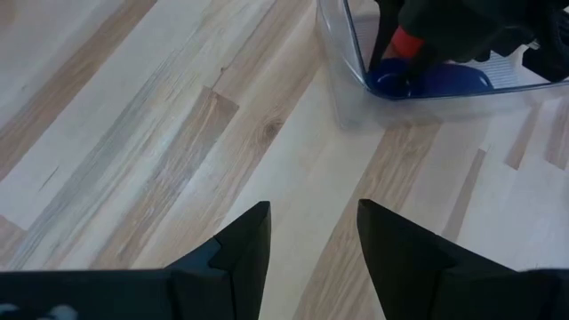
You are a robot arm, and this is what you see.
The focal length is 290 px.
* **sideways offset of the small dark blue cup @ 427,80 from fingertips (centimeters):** 13 to the right
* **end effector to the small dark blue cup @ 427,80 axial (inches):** 8
